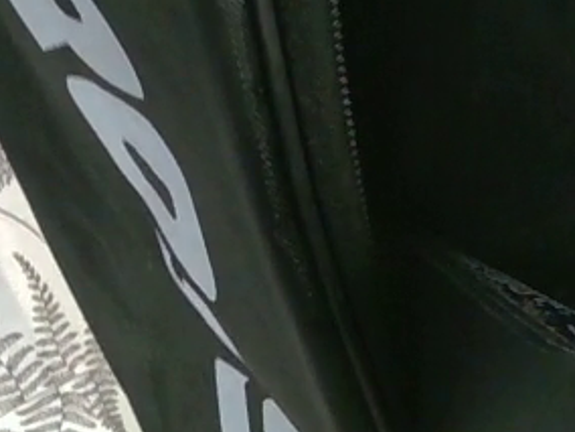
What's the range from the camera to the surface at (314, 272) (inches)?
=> 4.8 inches
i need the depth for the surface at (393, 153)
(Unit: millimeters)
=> 138 millimeters
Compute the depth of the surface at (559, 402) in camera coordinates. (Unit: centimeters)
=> 9.7 centimeters
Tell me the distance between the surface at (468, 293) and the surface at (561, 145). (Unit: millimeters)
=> 23 millimeters
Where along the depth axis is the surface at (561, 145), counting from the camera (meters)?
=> 0.120 meters
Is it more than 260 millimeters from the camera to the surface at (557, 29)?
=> no
